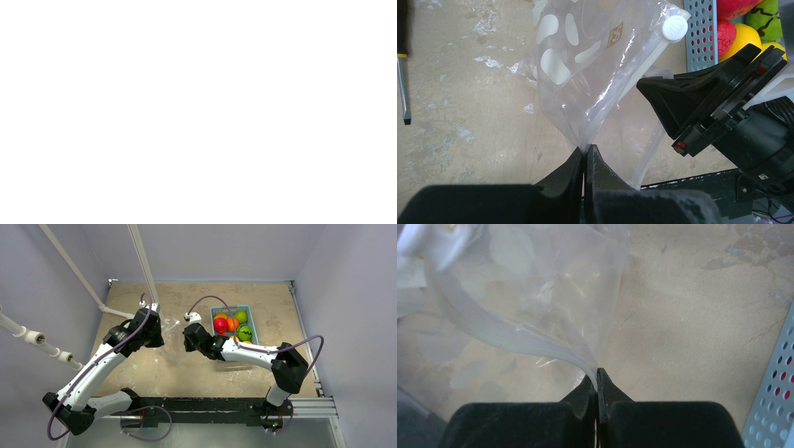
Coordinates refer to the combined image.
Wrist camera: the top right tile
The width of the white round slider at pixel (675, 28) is 0.6 in.
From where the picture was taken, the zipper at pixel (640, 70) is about 5.4 in away.
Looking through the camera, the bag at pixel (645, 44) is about 5.2 in away.
